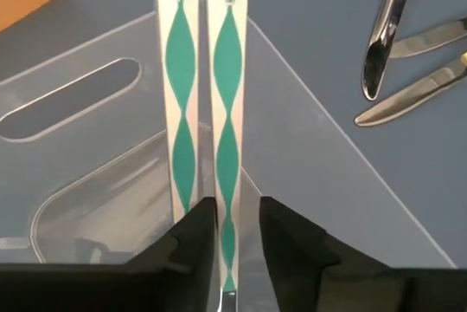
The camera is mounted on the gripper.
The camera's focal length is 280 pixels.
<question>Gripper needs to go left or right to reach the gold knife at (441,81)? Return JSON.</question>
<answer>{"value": "right"}</answer>
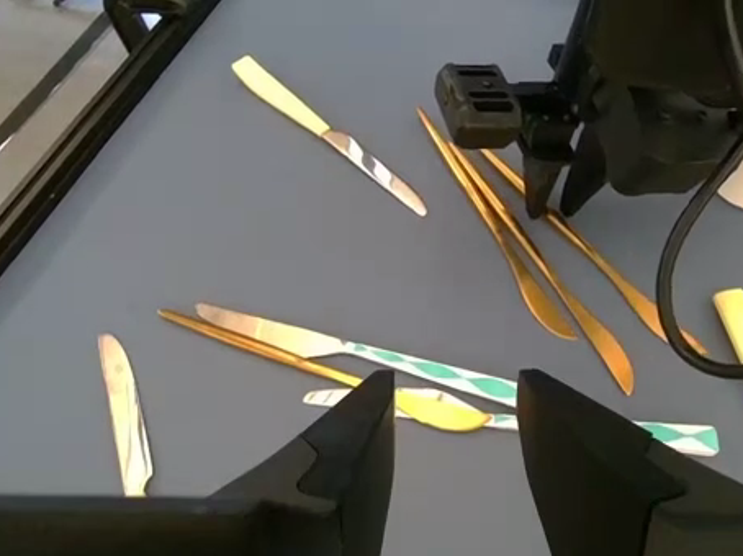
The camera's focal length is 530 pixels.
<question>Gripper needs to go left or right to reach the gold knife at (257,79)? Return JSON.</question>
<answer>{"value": "left"}</answer>
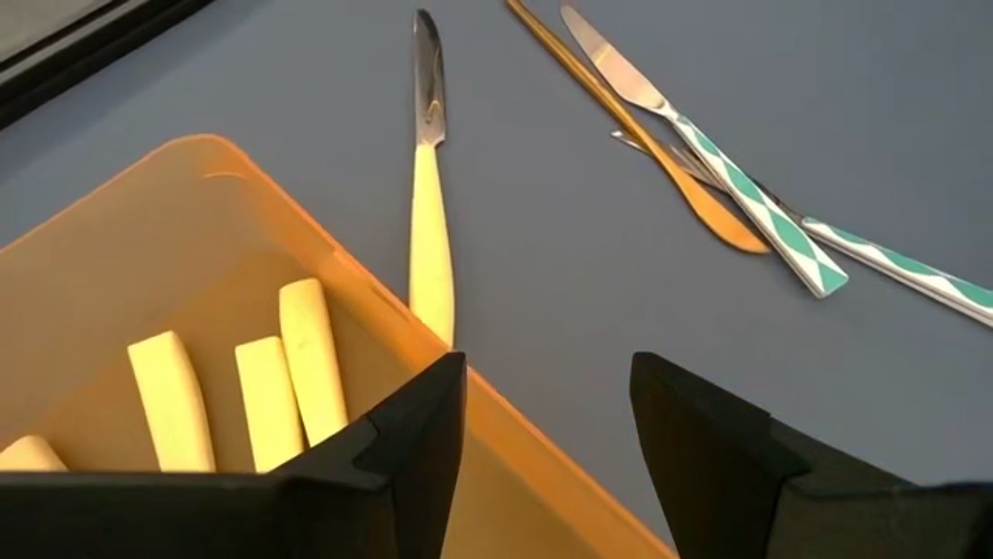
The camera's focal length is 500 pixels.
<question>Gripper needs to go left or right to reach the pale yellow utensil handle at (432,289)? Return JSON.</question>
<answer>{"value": "left"}</answer>
